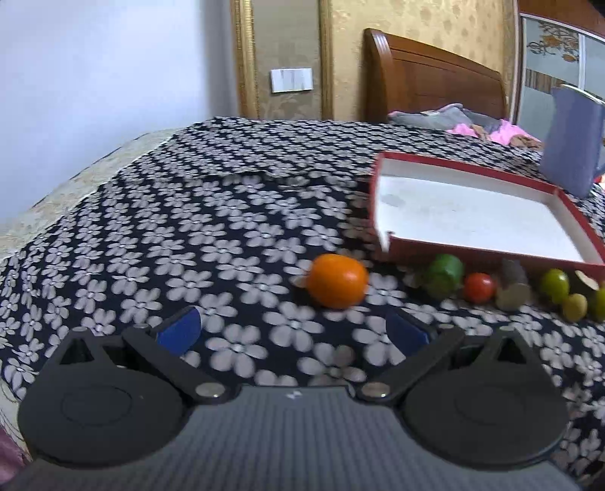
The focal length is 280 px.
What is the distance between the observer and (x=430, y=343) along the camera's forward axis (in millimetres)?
79

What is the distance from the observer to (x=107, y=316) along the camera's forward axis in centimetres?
18.5

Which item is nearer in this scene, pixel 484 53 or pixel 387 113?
pixel 387 113

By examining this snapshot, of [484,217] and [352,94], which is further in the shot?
[352,94]

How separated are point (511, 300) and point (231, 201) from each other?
1.035 feet

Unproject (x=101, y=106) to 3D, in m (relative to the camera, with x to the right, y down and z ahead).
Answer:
(-0.625, -0.438, 0.685)

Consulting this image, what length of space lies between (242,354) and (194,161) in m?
0.395

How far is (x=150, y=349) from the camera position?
76 millimetres

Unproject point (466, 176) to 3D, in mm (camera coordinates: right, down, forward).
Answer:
(248, -93, 341)

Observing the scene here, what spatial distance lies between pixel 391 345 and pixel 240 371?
0.313 ft

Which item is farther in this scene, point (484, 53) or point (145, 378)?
point (484, 53)

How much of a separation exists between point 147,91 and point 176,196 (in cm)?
68.1

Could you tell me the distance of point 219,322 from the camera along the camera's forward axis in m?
0.184

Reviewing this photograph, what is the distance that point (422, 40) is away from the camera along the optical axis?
1189 mm

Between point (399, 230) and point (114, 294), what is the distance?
0.909 feet

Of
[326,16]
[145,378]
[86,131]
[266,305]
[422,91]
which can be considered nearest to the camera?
[145,378]

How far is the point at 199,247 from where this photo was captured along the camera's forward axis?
265 mm

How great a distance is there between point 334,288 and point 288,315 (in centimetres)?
3.7

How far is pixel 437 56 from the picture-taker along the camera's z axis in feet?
3.976

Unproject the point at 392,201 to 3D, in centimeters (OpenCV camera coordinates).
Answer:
(11.9, -4.7, 32.1)

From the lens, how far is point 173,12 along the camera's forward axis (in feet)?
2.153

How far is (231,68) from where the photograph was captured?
2.730 feet

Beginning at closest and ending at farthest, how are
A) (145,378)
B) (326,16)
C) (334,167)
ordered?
(145,378) < (334,167) < (326,16)
